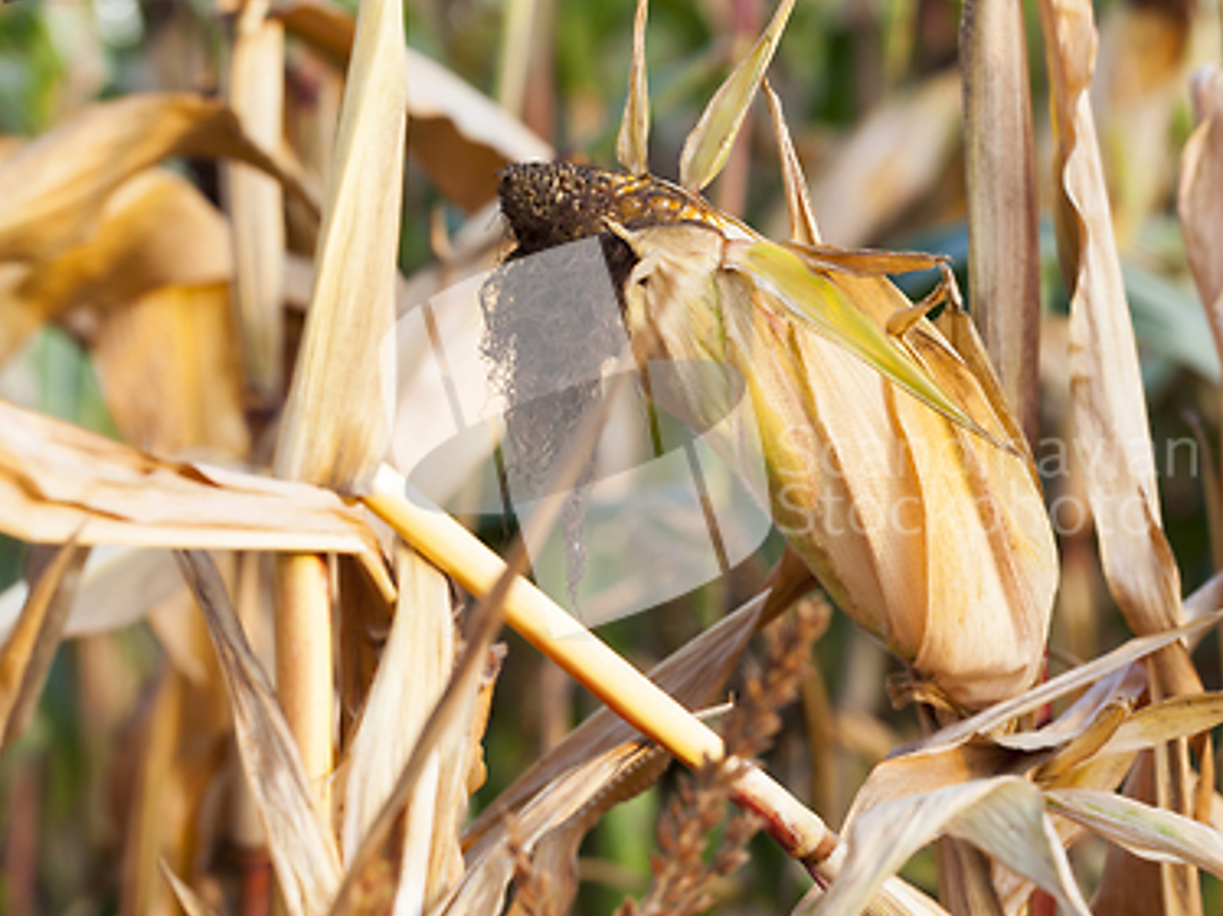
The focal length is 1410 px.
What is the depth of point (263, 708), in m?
0.40
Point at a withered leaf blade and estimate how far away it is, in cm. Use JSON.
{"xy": [269, 763], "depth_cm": 39.6}
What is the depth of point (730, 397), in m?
0.40
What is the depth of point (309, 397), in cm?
38.3
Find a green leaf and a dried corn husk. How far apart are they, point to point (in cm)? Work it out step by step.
Green leaf: pixel (845, 325), depth: about 36.2 cm
Dried corn husk: pixel (825, 394), depth: about 40.0 cm
Gap in the image plane: about 1.7 cm
Depth gap = 40.0 - 36.2 = 3.8 cm
Distance = sqrt(gap in the image plane^2 + depth gap^2) = sqrt(1.7^2 + 3.8^2) = 4.2 cm
